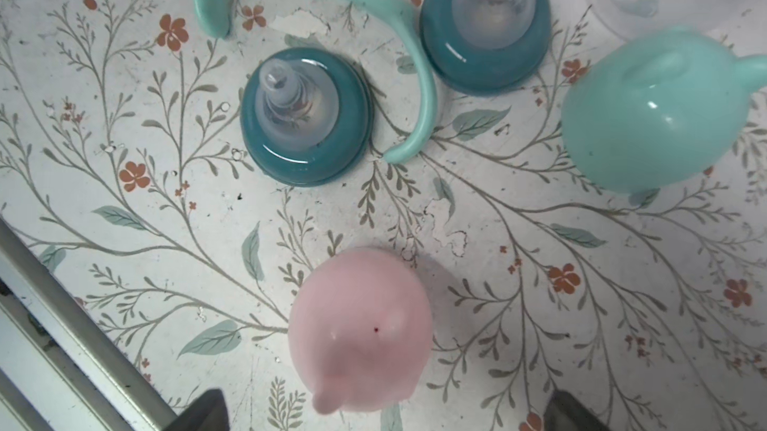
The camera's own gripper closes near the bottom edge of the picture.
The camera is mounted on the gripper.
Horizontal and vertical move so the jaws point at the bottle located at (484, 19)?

right: 0.044 metres; up: 0.089 metres

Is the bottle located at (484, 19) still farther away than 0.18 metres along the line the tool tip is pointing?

no

